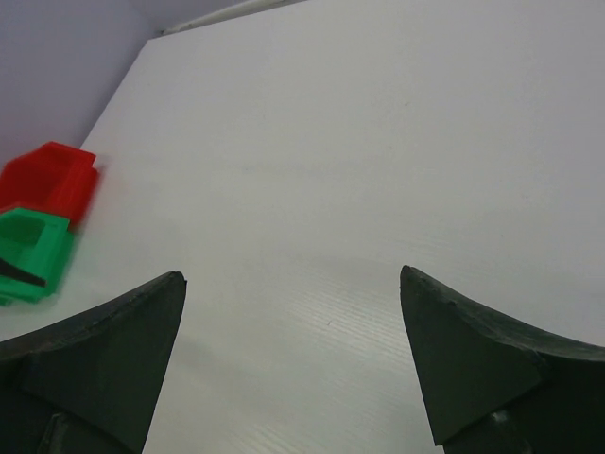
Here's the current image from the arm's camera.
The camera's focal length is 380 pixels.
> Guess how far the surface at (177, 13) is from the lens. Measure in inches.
29.9 in.
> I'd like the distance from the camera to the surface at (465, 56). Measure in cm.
34.7 cm.
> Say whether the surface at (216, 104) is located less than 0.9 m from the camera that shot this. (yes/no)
Yes.
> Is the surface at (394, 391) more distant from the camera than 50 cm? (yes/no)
No.
